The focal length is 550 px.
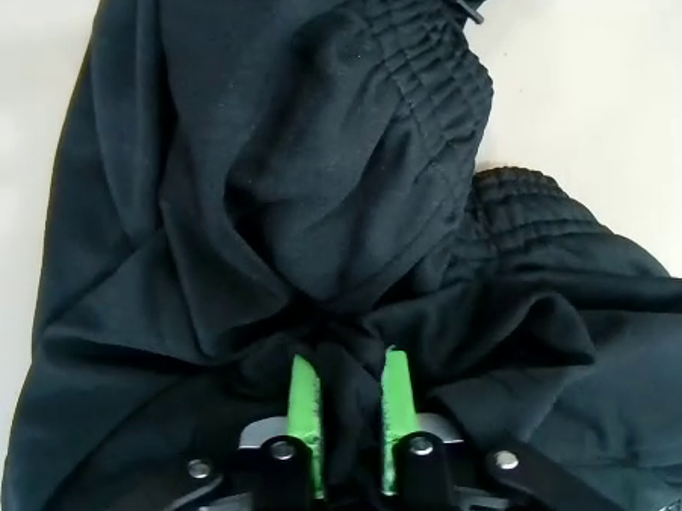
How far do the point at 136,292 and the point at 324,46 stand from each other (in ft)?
0.266

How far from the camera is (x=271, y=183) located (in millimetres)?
127

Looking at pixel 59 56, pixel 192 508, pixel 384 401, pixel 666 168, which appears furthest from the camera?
pixel 666 168

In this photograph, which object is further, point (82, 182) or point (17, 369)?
point (17, 369)

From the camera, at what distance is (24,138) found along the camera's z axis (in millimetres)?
145

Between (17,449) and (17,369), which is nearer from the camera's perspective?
(17,449)

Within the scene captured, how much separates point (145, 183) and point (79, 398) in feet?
0.212

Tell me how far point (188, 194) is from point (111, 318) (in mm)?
42

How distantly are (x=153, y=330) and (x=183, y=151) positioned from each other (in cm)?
4.8

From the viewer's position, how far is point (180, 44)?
0.125m

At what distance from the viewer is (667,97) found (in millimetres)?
215

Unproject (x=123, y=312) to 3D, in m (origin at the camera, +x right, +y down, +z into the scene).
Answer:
(-0.060, 0.016, 0.143)

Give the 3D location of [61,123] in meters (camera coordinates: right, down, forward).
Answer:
(-0.085, -0.039, 0.147)

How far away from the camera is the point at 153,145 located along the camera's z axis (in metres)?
0.137

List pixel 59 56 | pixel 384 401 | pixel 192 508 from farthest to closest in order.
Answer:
pixel 59 56 > pixel 384 401 > pixel 192 508

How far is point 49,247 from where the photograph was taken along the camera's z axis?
148mm

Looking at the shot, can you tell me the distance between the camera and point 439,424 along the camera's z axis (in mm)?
115

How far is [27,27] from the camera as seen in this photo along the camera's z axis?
134 millimetres

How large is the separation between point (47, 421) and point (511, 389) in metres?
0.130

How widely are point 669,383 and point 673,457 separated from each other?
1.00 inches

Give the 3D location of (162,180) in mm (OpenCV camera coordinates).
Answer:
(-47, -19, 139)

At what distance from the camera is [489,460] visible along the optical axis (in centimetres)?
10.1

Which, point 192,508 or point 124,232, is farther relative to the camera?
point 124,232
